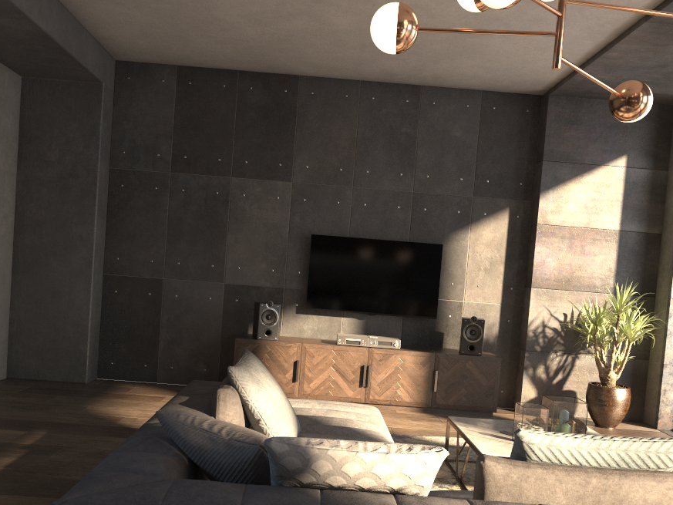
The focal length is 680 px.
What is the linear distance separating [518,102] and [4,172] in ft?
15.6

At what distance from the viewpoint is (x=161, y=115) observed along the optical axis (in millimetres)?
6603

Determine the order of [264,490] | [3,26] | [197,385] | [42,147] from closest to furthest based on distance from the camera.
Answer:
1. [264,490]
2. [197,385]
3. [3,26]
4. [42,147]

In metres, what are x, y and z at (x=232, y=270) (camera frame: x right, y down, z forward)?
(-1.01, 0.17, 6.58)

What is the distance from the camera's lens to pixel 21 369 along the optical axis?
20.4ft

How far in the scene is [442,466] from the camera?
14.0 ft

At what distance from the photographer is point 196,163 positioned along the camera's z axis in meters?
6.60

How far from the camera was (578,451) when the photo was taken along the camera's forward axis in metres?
2.03

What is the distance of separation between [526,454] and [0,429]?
3709 millimetres

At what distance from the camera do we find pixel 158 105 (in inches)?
260

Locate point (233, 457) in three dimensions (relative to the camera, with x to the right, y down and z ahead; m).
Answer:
(-0.31, 0.62, 2.02)

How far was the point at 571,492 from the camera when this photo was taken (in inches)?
77.1

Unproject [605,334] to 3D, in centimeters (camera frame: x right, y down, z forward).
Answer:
(241, 74, 608)

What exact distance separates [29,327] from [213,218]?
1.97 meters

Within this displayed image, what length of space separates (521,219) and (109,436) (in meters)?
4.29

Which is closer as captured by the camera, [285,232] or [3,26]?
[3,26]

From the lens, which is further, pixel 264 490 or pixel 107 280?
pixel 107 280

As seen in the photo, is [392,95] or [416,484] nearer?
[416,484]

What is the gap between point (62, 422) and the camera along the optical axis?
471cm

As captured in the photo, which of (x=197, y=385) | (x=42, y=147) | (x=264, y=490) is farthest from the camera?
(x=42, y=147)

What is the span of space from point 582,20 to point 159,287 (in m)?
4.27

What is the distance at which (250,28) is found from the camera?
5.47 metres

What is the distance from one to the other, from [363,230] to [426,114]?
126 centimetres
